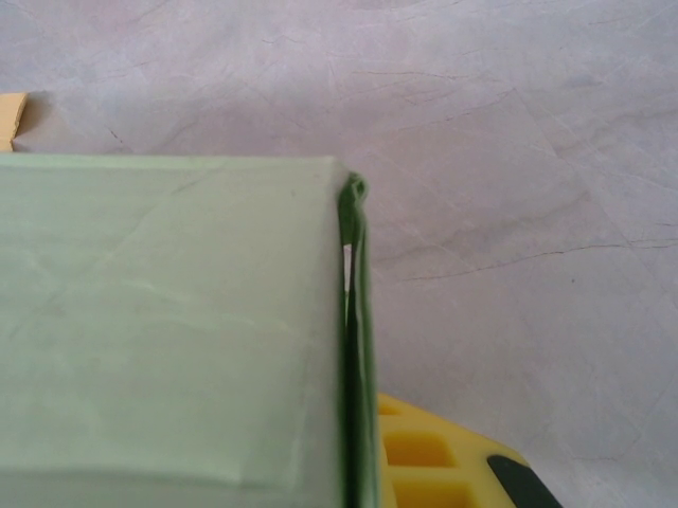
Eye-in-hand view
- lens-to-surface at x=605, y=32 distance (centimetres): 18
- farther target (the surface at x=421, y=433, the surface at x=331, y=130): surface at x=331, y=130
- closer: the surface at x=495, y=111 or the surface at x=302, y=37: surface at x=495, y=111
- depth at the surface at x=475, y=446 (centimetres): 7
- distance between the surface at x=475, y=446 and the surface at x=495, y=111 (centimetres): 16
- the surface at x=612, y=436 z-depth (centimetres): 13
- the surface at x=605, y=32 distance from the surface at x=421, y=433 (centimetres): 20
